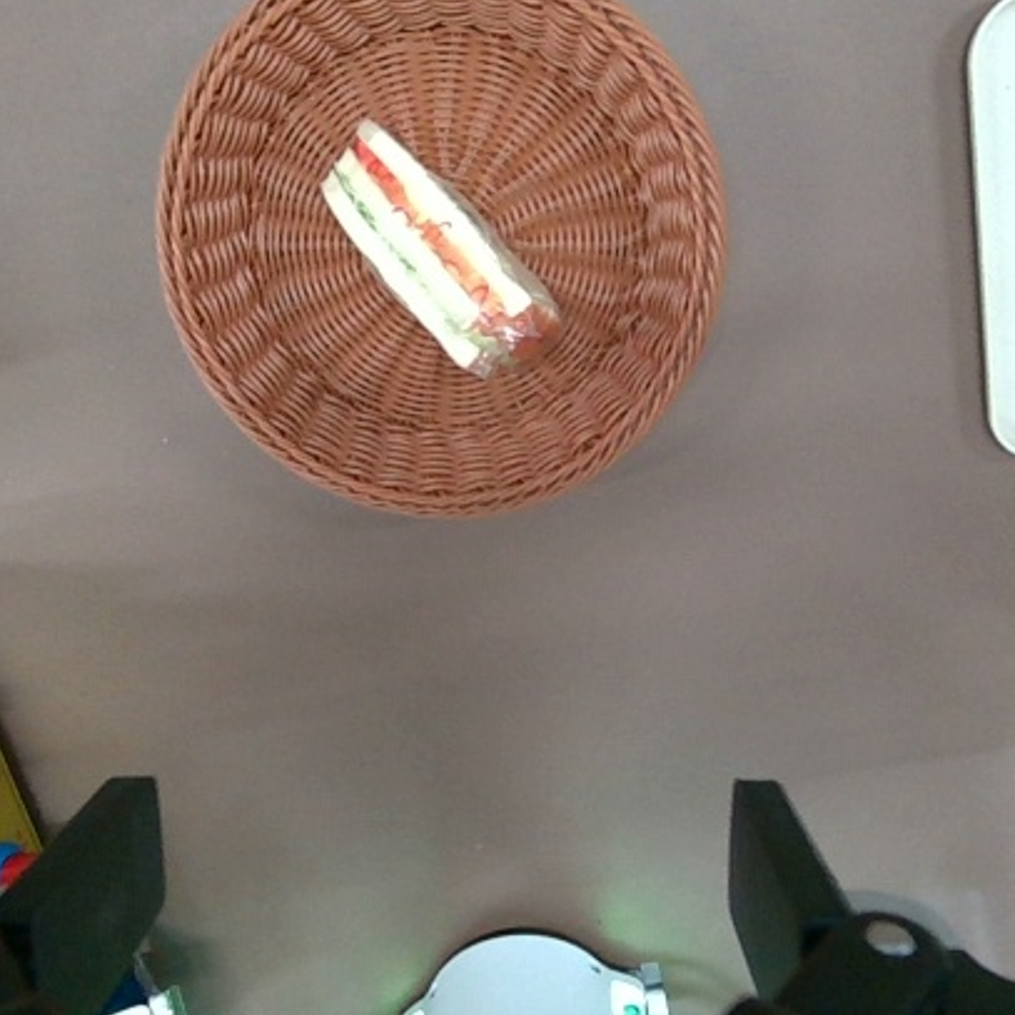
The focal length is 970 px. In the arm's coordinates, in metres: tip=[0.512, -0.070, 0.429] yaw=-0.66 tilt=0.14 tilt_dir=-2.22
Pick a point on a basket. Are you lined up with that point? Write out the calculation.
Basket: at (505, 66)
Spot straight below the gripper: (498, 354)
Offset right in the picture ≈ 0.007 m
Offset up in the picture ≈ 0.156 m
Picture right, in the arm's axes = (cos(yaw), sin(yaw)) = (cos(-0.66), sin(-0.66)) = (0.790, -0.613)
Picture up, in the arm's axes = (-sin(yaw), cos(yaw)) = (0.613, 0.790)
Move = offset right × picture right + offset up × picture up = 0.007 × (0.790, -0.613) + 0.156 × (0.613, 0.790) = (0.101, 0.119) m
Target = tip + move = (0.512, -0.070) + (0.101, 0.119) = (0.613, 0.049) m
Length of the move = √(0.101² + 0.119²) = 0.156 m
Lined up (within 0.02 m)? 0.156 ≥ 0.02, so no
